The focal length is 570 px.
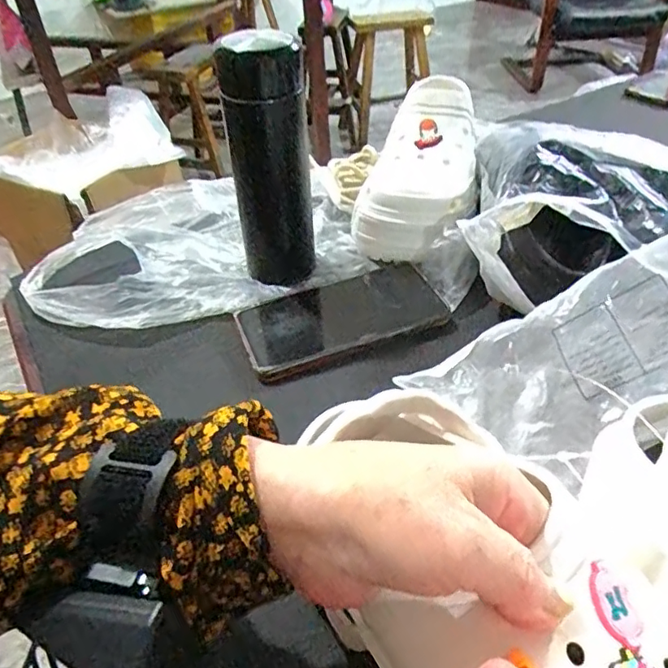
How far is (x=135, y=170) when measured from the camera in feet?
5.47

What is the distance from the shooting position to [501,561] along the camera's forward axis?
0.620 feet

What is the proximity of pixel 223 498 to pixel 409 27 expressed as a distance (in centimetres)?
248.7

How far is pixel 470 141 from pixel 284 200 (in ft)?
0.60

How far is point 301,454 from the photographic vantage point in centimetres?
20.9

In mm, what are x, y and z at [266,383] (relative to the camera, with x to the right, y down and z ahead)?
(-51, 37, 432)

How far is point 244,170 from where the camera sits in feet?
1.48

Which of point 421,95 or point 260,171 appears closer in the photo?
point 260,171

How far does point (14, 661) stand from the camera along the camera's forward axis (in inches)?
40.55

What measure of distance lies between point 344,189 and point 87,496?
0.46 metres

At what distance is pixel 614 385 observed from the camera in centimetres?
37.7

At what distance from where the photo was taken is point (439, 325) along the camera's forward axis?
46.8 cm

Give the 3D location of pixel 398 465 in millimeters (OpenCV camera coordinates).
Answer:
(22, 46, 199)

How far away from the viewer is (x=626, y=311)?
1.233ft

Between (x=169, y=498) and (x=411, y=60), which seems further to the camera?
(x=411, y=60)

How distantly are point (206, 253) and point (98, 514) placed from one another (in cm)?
35.1

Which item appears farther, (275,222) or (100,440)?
(275,222)

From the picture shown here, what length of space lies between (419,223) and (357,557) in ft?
1.16

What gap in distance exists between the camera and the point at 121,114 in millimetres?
1627

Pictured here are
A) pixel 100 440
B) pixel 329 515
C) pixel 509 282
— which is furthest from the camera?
pixel 509 282

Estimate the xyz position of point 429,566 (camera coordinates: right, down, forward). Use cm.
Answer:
(3.0, 7.4, 18.3)

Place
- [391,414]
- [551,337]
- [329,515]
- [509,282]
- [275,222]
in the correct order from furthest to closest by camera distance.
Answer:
[275,222], [509,282], [551,337], [391,414], [329,515]

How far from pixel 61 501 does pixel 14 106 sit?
8.676ft
